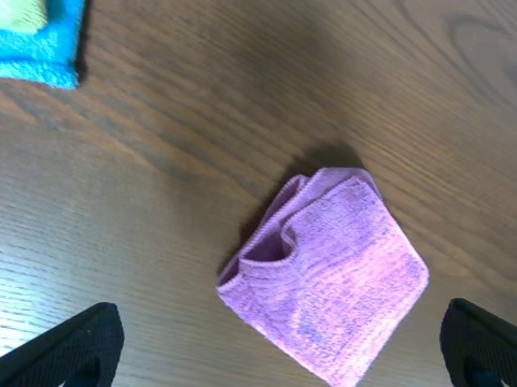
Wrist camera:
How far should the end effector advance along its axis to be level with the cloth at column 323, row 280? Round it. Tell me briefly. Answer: Approximately 14 centimeters.
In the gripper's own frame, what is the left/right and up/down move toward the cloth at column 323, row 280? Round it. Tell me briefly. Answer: You'd move 4 centimeters to the right and 10 centimeters down.
